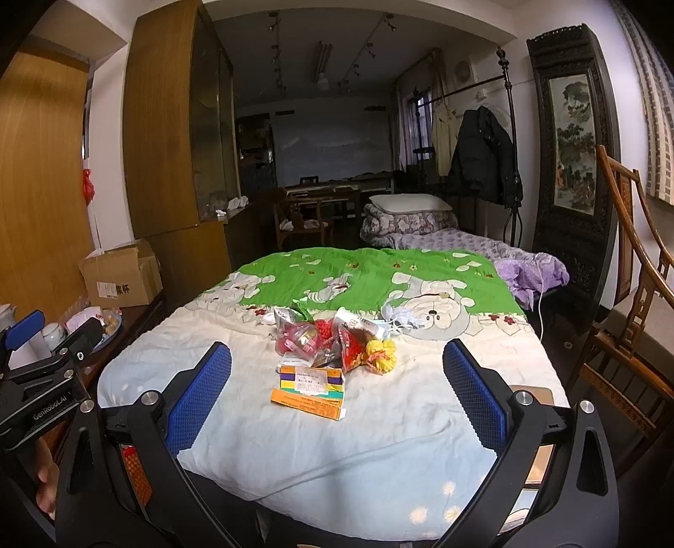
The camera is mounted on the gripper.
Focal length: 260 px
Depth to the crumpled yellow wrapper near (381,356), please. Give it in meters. 0.39 m
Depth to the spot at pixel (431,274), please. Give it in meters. 0.74 m
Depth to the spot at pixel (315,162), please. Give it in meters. 3.96 m
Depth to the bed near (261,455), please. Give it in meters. 0.26 m
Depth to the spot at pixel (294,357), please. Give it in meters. 0.42 m
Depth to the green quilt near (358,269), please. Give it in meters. 0.81 m
